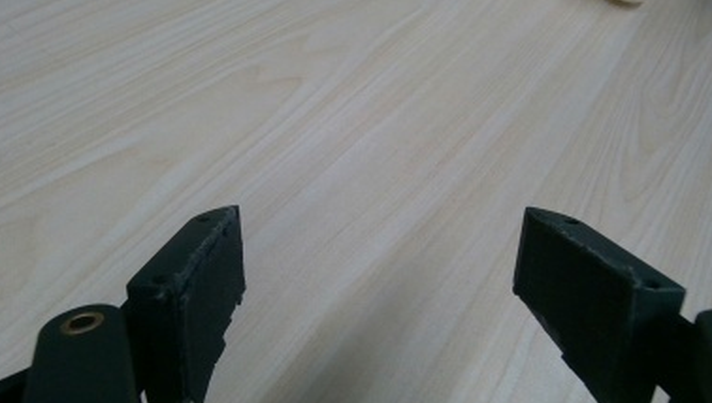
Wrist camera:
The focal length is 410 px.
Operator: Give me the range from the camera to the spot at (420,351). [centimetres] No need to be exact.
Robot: 15 cm
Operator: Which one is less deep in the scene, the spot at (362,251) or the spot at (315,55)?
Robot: The spot at (362,251)
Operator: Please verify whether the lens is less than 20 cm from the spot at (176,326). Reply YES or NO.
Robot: YES
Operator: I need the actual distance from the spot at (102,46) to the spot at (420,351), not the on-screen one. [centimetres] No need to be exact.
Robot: 21 cm
